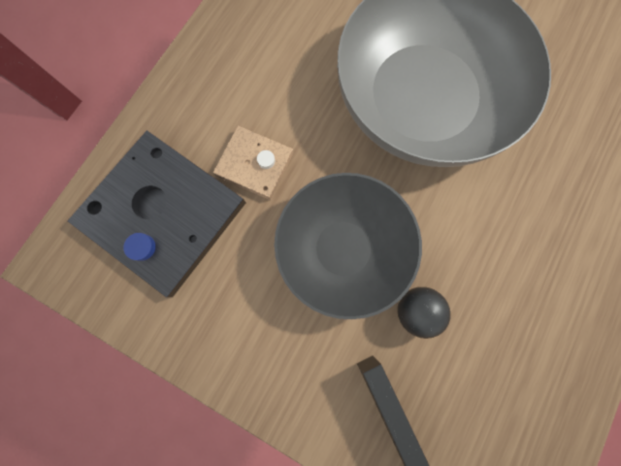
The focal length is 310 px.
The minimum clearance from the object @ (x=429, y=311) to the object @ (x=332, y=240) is 10 mm.
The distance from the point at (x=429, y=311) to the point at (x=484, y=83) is 321 mm.
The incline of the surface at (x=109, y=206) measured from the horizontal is 0 deg.
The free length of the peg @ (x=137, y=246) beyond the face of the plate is 10 mm.
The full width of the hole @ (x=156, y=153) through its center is 15 mm.
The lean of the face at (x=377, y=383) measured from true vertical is 90 deg.
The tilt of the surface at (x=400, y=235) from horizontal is 54 deg.
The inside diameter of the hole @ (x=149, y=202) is 43 mm.
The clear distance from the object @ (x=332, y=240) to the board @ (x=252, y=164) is 43 mm.
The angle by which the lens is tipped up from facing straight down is 10 deg.
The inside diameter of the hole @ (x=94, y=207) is 18 mm.
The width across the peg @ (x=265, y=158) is 21 mm.
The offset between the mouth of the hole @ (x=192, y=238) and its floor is 9 mm.
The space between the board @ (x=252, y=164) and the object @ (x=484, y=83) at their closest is 82 mm.
